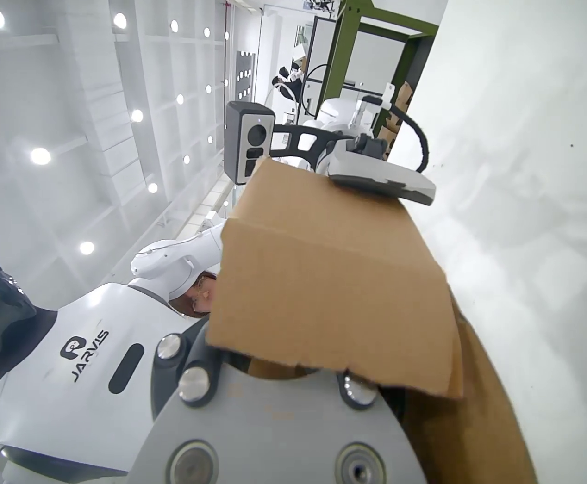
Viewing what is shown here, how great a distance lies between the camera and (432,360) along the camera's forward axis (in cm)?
6.6

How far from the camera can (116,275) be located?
151.70 inches

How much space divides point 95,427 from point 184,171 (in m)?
5.69

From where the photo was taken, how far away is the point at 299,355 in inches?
2.38

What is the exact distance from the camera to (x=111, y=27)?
9.104ft

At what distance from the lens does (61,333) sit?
0.30 m

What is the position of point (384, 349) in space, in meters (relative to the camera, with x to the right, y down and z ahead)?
(0.026, 0.031, 0.065)

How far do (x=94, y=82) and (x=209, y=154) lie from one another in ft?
9.99

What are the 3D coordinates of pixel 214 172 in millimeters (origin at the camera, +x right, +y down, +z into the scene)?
(-2283, -1988, 6044)

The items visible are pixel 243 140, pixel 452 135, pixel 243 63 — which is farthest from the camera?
pixel 243 63

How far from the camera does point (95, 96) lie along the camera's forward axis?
2.88m

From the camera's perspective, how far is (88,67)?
8.721ft

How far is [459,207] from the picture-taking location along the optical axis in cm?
31.2

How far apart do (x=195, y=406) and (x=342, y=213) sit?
7.8cm

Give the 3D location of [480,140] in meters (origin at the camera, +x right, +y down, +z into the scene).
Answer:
(0.254, -0.137, 0.282)

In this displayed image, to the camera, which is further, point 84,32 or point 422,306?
point 84,32

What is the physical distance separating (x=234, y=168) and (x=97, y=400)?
35.4cm

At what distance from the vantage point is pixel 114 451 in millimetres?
264

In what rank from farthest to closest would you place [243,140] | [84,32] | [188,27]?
[188,27], [84,32], [243,140]

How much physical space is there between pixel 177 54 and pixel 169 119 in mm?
1309

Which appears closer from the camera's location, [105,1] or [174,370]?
[174,370]

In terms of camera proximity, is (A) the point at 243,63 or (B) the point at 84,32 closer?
(B) the point at 84,32

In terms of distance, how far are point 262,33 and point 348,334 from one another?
7.14 metres
